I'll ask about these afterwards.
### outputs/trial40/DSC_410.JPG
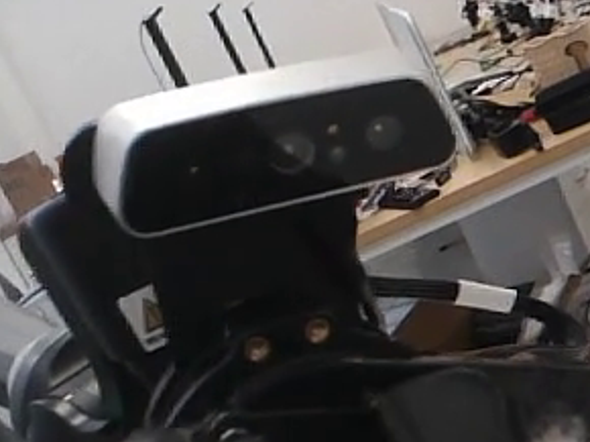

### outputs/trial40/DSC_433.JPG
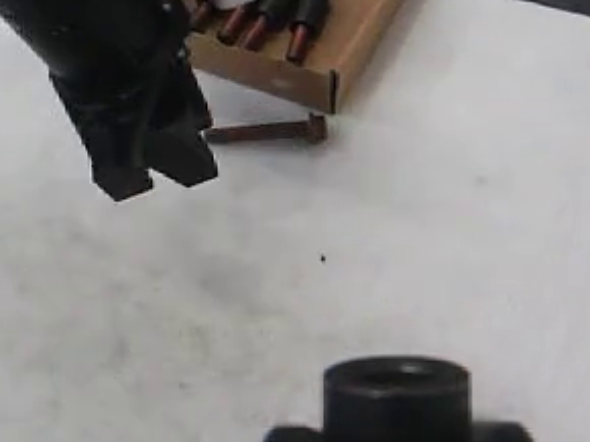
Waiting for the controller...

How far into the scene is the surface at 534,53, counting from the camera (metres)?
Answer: 0.65 metres
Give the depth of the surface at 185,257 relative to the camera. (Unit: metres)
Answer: 0.57 metres
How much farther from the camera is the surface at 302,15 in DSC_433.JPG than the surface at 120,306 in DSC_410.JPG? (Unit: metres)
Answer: 0.41 metres
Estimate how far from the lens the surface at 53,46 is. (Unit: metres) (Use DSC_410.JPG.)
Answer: 4.88 metres
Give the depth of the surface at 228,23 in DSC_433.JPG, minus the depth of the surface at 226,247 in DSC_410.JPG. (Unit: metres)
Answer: 0.44 metres
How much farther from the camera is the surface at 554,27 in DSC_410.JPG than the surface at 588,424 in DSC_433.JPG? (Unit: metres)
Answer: 2.54 metres
